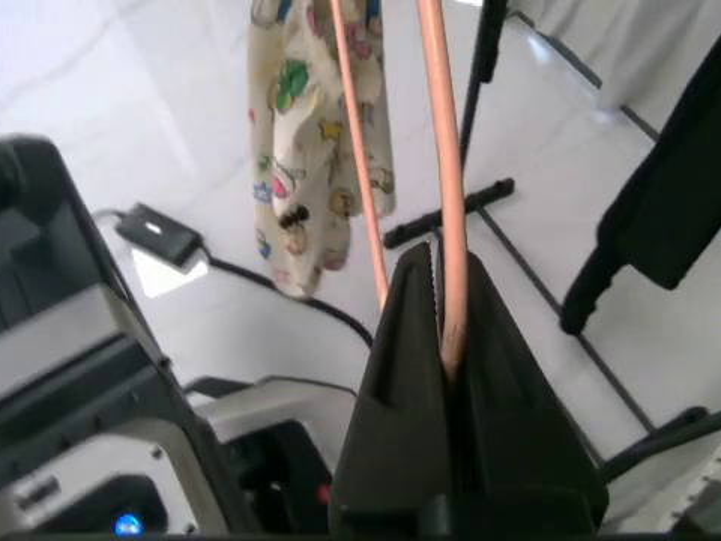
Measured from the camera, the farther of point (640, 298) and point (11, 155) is point (640, 298).
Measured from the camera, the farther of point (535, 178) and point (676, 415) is point (535, 178).
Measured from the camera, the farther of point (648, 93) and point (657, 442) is point (648, 93).
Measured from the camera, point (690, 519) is 0.78 meters away.
